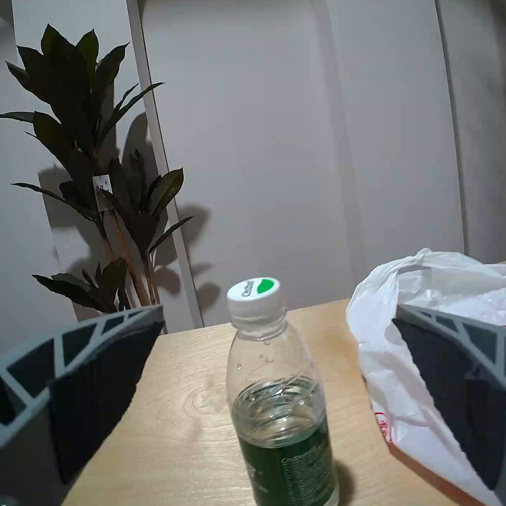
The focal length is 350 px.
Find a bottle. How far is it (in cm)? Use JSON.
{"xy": [284, 421], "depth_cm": 18.8}
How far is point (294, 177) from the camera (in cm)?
166.3
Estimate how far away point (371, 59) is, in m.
1.437
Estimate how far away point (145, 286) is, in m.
1.418
